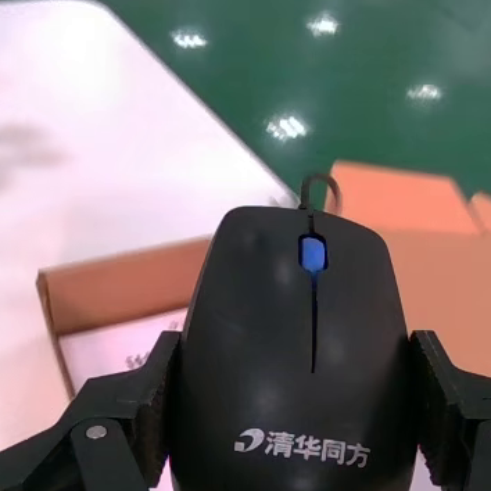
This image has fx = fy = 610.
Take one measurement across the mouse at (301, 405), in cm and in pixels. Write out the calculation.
Physical size ≈ 5.4 cm
Edge pixels: (174, 405), (408, 405)
Size in the image = 408 - 174 = 234 px
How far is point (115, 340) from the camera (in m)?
0.365
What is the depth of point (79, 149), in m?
0.509
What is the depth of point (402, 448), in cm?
13.7
